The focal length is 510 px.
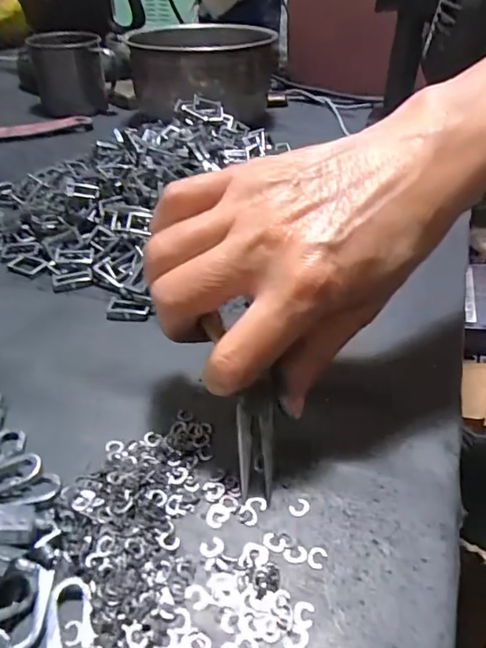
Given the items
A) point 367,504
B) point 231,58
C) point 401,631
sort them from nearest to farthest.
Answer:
point 401,631, point 367,504, point 231,58

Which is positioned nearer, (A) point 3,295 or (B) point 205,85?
(A) point 3,295

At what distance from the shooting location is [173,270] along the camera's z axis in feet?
0.639

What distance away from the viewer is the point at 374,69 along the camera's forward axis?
1.994 ft

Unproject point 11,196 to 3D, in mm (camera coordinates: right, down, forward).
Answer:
(-198, -109, 433)

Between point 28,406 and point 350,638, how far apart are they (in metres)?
0.172

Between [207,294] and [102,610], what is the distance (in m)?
0.116

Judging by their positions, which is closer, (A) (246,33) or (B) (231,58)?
(B) (231,58)

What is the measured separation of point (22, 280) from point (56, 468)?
16.8cm

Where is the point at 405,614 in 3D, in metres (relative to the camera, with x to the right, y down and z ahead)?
(0.057, 0.102, 0.178)

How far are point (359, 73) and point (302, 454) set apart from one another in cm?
54.8

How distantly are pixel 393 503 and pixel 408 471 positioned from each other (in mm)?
20

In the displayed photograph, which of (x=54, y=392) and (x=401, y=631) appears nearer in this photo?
(x=401, y=631)

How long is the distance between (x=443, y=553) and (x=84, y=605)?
13.5 cm

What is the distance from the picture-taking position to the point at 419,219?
19.6 cm

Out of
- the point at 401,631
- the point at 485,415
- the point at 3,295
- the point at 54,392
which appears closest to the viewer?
the point at 401,631

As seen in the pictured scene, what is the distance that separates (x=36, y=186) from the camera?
42.4 cm

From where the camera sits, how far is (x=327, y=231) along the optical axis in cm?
18.9

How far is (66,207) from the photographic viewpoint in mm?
382

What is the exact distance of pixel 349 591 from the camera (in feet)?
0.601

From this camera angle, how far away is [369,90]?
0.645 m

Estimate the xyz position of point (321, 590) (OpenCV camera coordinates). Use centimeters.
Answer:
(2.8, 9.6, 18.3)

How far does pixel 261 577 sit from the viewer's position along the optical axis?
0.185 m
